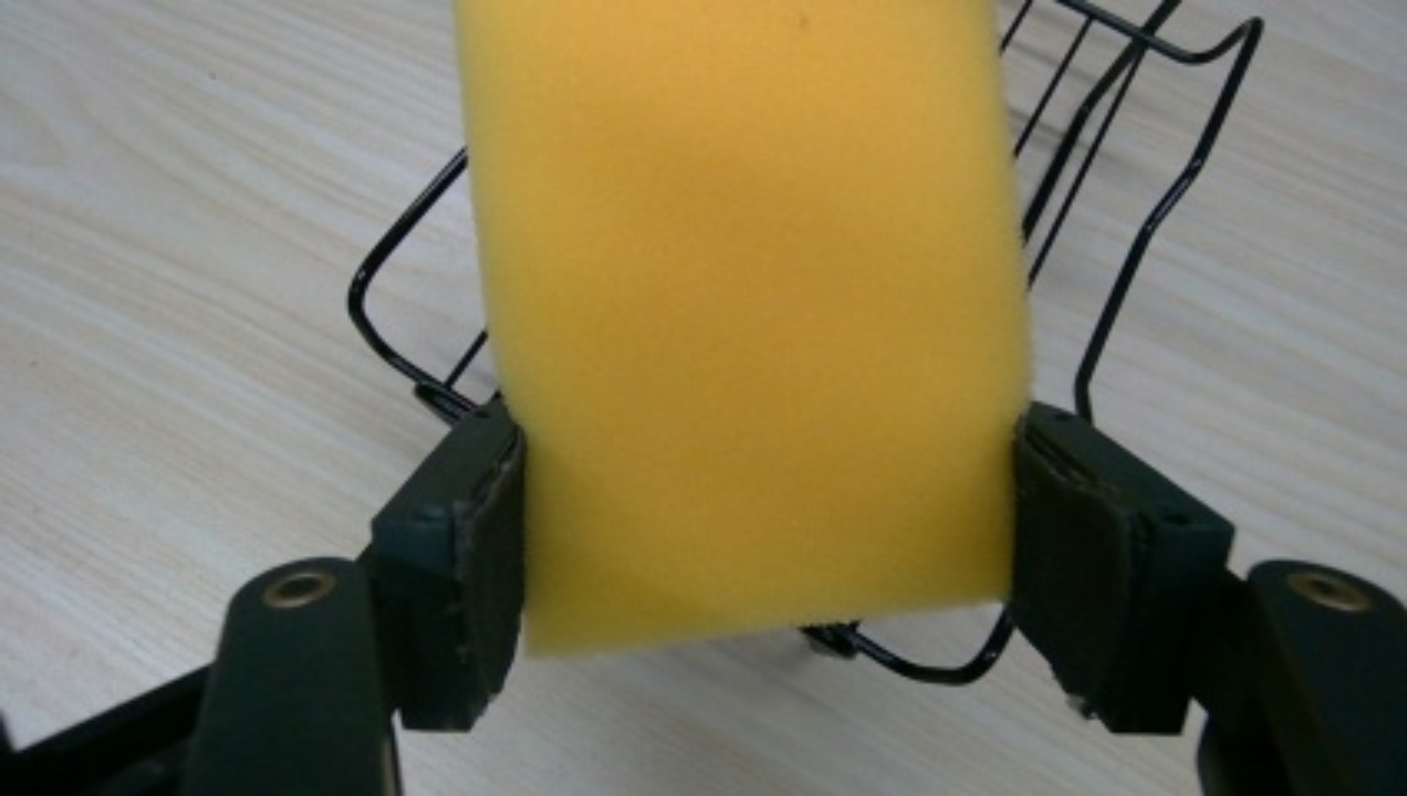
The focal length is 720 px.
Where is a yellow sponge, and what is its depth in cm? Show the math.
Location: (741, 167)
Opposite edges: (494, 329), (1018, 274)
Size in pixels = √((1018 - 494)² + (329 - 274)²) = 527 px
True size ≈ 6.7 cm
Depth = focal length × true size / size in pixels = 720 × 6.7 / 527 = 9.2 cm
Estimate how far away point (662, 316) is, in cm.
8.8
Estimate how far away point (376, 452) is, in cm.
19.7
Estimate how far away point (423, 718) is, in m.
0.070
